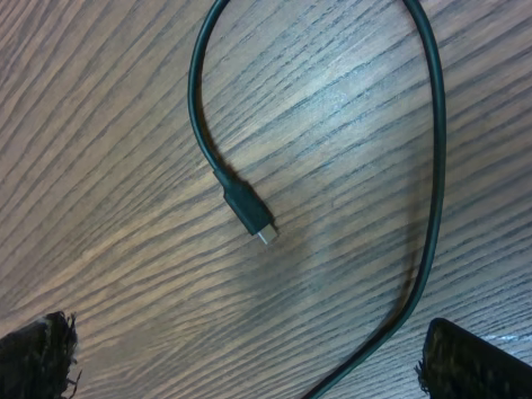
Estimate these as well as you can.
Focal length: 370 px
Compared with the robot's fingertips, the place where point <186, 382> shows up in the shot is lower.
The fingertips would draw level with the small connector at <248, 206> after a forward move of 8.1cm.
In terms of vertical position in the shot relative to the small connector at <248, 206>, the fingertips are further down.
